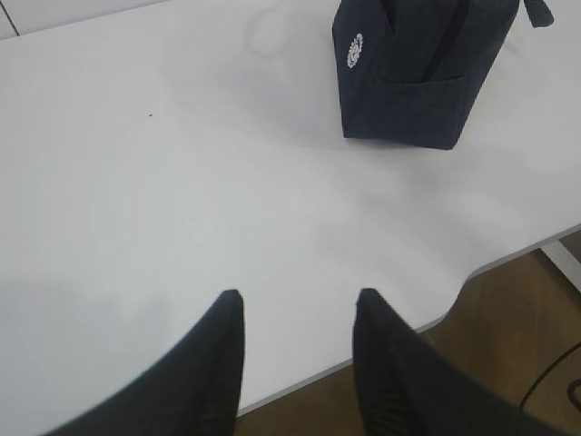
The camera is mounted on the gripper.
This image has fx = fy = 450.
Input: I wonder if the lunch bag located at (418, 72) is further away from the camera than the surface at (318, 372).
Output: Yes
Input: Camera distance of the surface at (336, 306)?
Output: 14.6 in
Input: Which is farther from the spot the photo was taken from, the surface at (107, 102) or the surface at (382, 331)?
Output: The surface at (107, 102)
Input: Please tell me the depth of the surface at (231, 325) as seen from the camera.
Output: 3.9 in
Input: Say the depth of the surface at (163, 257).
Output: 15.9 in
Input: What is the direct line distance between the lunch bag located at (418, 72) and the surface at (318, 372)?
Output: 10.7 in
